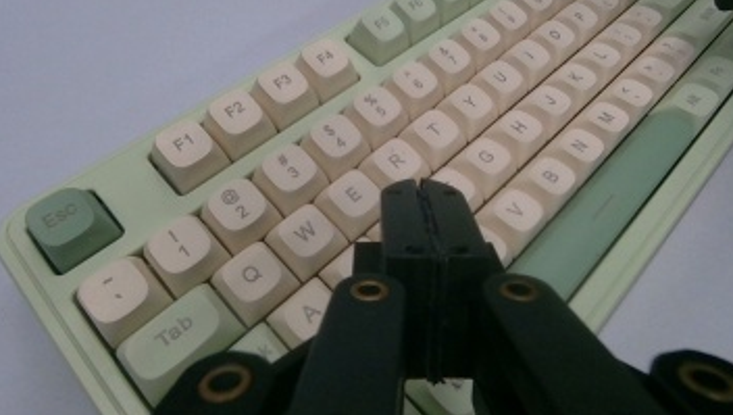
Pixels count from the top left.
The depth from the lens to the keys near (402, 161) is 14.6 centimetres.
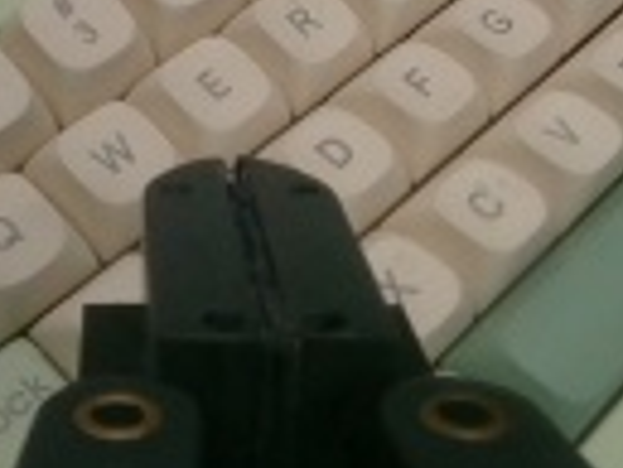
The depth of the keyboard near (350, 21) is 16.0 centimetres.
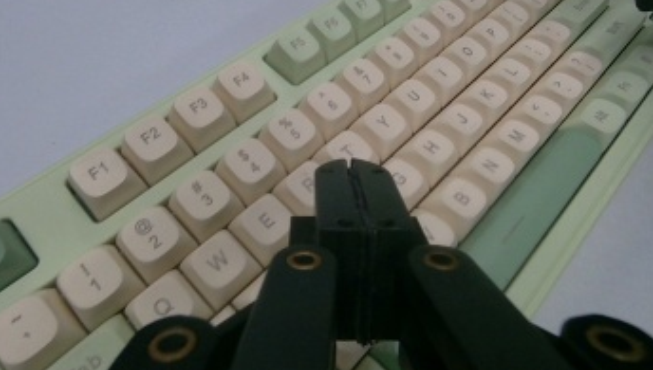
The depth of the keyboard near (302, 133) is 14.2 centimetres.
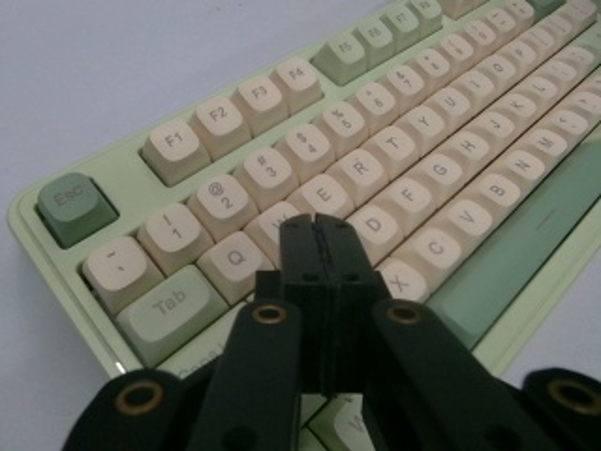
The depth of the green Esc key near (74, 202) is 11.8 centimetres.
